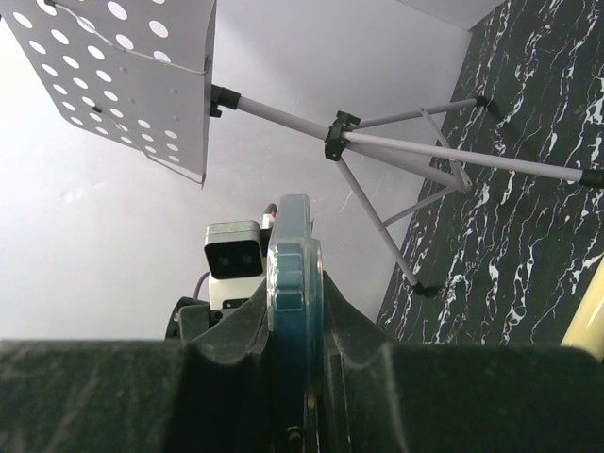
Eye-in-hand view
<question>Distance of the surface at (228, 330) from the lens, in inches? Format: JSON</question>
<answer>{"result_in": 3.4}</answer>
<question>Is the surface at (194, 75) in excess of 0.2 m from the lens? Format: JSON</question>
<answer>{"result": true}</answer>
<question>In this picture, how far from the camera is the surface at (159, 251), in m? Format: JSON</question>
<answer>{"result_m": 0.812}</answer>
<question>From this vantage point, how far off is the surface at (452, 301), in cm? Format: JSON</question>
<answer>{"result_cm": 58.4}</answer>
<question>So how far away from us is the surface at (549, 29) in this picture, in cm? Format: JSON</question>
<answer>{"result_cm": 56.2}</answer>
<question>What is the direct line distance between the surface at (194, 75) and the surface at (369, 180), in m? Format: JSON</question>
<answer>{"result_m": 0.540}</answer>
